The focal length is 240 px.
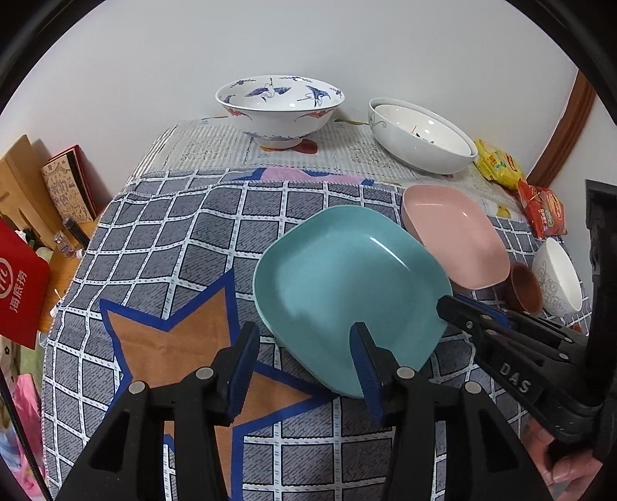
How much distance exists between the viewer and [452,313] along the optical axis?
144mm

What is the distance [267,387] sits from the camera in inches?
5.96

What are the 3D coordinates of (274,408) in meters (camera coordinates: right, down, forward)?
(-0.022, 0.099, 0.146)

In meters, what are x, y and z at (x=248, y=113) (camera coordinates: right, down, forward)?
(-0.064, -0.178, 0.226)

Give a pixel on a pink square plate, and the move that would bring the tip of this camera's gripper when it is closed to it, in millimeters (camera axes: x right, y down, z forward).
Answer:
[459,239], offset (188, -70, 113)

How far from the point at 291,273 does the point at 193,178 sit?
0.186m

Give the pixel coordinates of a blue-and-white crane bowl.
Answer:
[280, 106]

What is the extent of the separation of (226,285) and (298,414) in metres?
0.115

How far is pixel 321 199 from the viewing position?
9.39 inches

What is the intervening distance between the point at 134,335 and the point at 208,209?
5.28 inches

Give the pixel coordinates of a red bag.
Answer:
(19, 285)

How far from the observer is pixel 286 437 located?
13.7 cm

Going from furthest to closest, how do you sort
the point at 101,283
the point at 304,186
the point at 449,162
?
1. the point at 449,162
2. the point at 304,186
3. the point at 101,283

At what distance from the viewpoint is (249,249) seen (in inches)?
8.19

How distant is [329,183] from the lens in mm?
248

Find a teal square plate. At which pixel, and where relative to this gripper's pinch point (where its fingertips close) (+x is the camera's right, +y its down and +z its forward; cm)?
[347,285], offset (3.4, -2.1, 5.4)

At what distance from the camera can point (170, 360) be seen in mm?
140

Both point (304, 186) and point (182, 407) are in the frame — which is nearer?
point (182, 407)

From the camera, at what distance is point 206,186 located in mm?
240

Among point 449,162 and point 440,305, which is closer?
point 440,305

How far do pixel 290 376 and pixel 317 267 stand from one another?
0.086m
